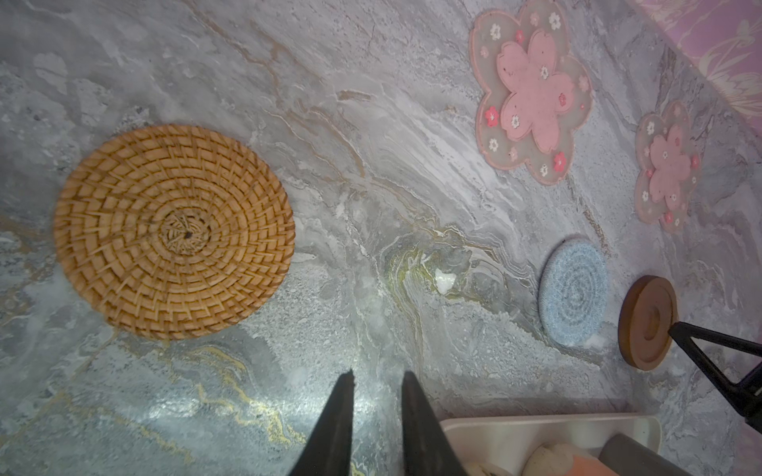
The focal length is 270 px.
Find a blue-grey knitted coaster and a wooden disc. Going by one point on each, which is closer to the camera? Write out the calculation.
Blue-grey knitted coaster: pixel (575, 280), depth ≈ 27.2 cm
Wooden disc: pixel (649, 308), depth ≈ 32.9 cm
Comparison: 27.2 < 32.9
Closer to the camera: blue-grey knitted coaster
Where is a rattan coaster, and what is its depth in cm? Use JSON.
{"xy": [173, 227], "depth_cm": 14.2}
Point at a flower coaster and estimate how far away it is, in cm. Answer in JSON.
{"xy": [665, 149], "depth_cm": 33.5}
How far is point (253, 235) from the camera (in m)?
0.158
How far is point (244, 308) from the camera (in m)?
0.157
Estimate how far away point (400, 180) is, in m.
0.197
